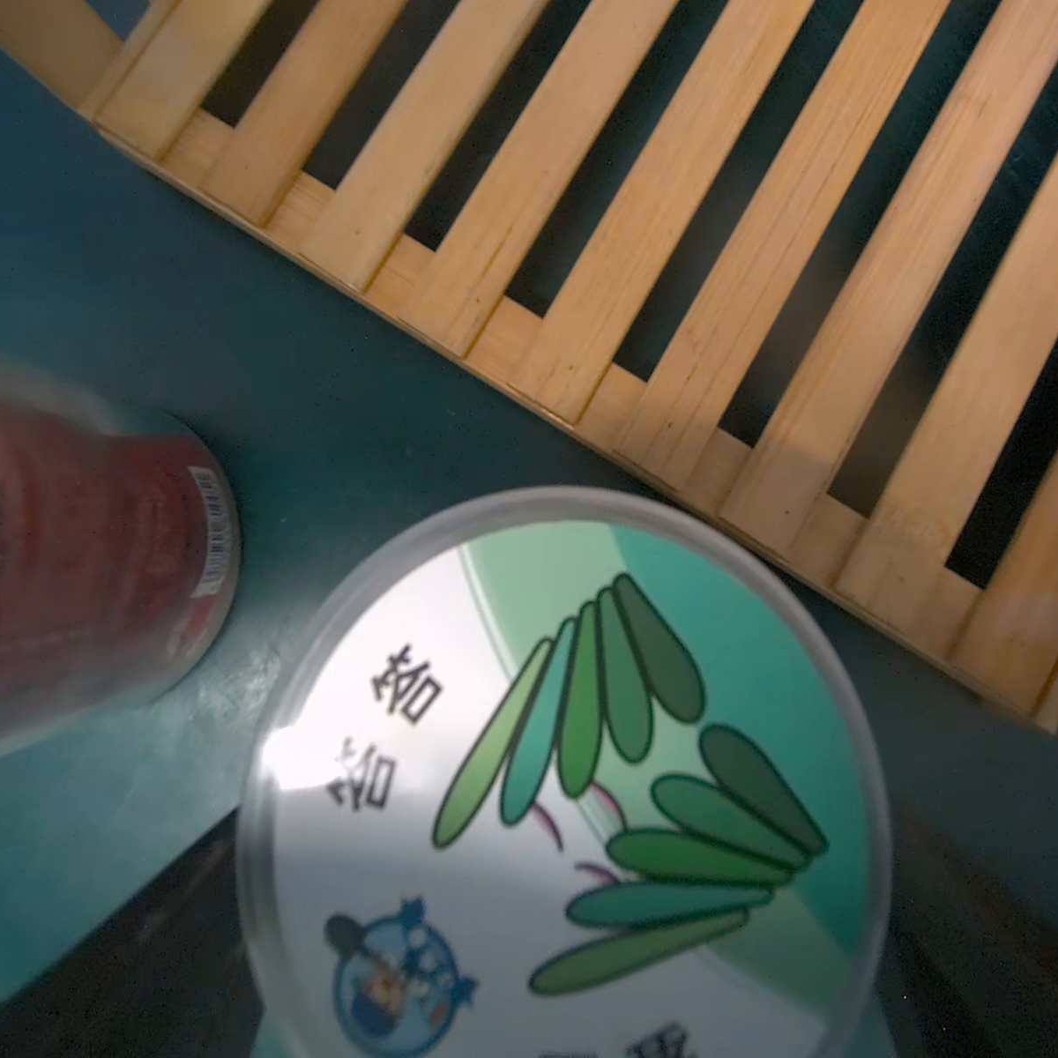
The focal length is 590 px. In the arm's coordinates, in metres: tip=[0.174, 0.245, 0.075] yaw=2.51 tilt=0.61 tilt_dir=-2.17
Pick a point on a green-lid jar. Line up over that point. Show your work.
Green-lid jar: at (568, 786)
Where the gripper would land: (565, 836)
Error right in the picture ≈ 0.001 m
Error up in the picture ≈ 0.014 m
Picture right, in the arm's axes = (cos(yaw), sin(yaw)) = (cos(2.51), sin(2.51)) = (-0.807, 0.590)
Picture up, in the arm's axes = (-sin(yaw), cos(yaw)) = (-0.590, -0.807)
Move = error right · picture right + error up · picture up = 0.001 · (-0.807, 0.590) + 0.014 · (-0.590, -0.807) = (-0.009, -0.011) m
Target = tip + move = (0.174, 0.245) + (-0.009, -0.011) = (0.165, 0.234) m
Length of the move = √((-0.009)² + (-0.011)²) = 0.014 m
Lined up before the move (within 0.02 m)? 0.014 < 0.02, so yes
